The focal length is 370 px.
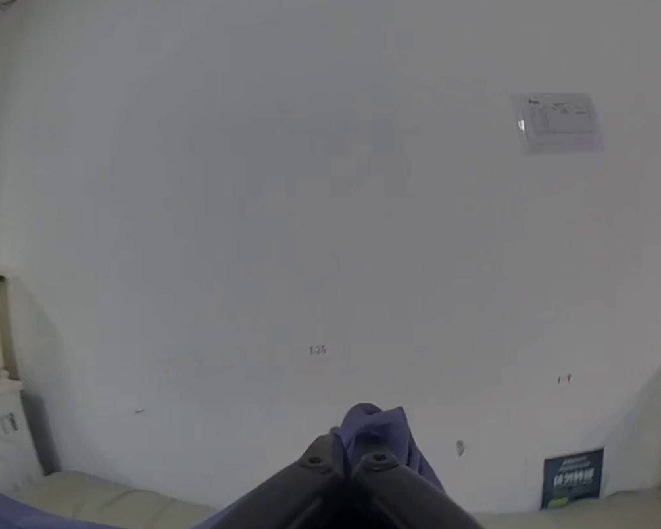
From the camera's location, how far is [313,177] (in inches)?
37.34

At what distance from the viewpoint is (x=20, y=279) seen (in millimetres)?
1219

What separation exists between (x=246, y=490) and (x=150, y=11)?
1.68 meters

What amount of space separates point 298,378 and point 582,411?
2.483ft

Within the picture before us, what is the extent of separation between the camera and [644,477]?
0.67m

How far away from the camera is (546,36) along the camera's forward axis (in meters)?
0.81

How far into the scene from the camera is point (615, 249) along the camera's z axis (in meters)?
0.76

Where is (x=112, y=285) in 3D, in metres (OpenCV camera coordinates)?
(-0.713, 0.062, 1.090)

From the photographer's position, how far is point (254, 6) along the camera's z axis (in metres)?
1.01

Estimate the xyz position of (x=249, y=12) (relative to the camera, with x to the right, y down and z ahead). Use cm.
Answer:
(-26.6, -80.4, 101.0)

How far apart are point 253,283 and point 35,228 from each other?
1.02 m

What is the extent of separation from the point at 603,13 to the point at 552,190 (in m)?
0.64

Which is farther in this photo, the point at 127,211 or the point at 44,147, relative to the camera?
the point at 44,147

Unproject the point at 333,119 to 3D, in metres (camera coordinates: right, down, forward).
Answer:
(0.006, -0.383, 0.941)

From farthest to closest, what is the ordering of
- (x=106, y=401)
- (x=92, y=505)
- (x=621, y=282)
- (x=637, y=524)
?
(x=106, y=401) → (x=92, y=505) → (x=621, y=282) → (x=637, y=524)

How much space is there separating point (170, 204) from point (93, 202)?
1.159 ft

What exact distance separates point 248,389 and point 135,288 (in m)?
0.48

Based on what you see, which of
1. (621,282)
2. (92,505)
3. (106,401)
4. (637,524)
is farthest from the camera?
(106,401)

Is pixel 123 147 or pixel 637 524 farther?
pixel 123 147

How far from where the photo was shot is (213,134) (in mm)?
1017

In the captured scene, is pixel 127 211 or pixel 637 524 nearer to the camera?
pixel 637 524

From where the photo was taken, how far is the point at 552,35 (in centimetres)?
80.2

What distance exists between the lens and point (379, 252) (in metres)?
0.91
